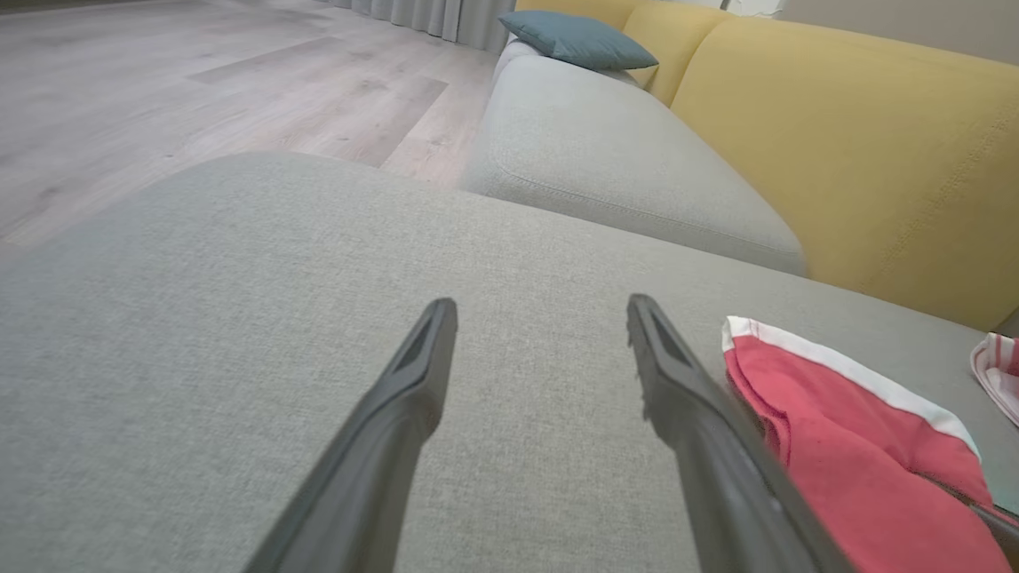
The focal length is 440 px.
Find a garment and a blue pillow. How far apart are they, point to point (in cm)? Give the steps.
Garment: at (840, 430), depth ~ 20.3 cm
Blue pillow: at (575, 40), depth ~ 155.8 cm
Offset in the image plane ~ 91.4 cm
Depth offset = 155.8 - 20.3 = 135.5 cm
Straight-line distance = sqrt(offset in the image plane**2 + depth offset**2) = sqrt(91.4**2 + 135.5**2) = 163.4 cm
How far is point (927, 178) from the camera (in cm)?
58.6
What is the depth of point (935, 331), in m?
0.467
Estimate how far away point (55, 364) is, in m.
0.180
